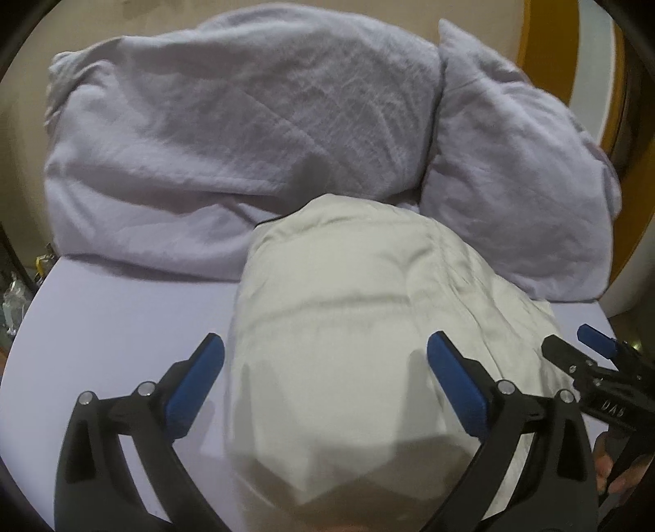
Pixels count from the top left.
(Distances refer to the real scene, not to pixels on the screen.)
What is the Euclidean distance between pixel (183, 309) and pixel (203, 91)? 23.4 cm
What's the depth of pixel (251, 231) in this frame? 26.6 cm
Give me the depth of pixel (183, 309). 25.3 cm
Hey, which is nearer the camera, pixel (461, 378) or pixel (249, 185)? Pixel (461, 378)
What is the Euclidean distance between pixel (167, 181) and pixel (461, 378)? 29.2 cm
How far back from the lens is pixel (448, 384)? 8.8 cm
